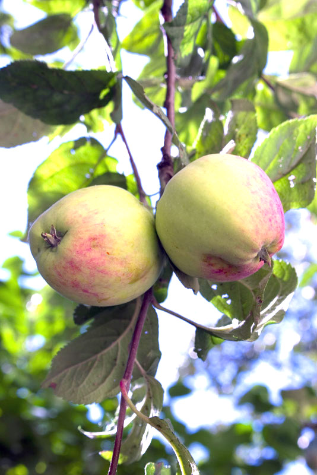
Operator: Tell me the distance between the green apple at (97,246) and the leaf at (103,355).
(A) 0.093 metres
(B) 0.147 metres
(C) 0.366 metres
(D) 0.232 metres
Robot: (A)
Operator: I'm about to grab the green apple at (97,246). How wide is it?
(A) 0.123 metres
(B) 0.068 metres
(C) 0.038 metres
Robot: (B)
Operator: Of the two, the twig at (133,166) and the green apple at (97,246), which one is farther back?
(A) the green apple
(B) the twig
Robot: (B)
Operator: camera to the leaf at (103,355) distance pls
(A) 0.290 metres
(B) 0.415 metres
(C) 0.594 metres
Robot: (B)
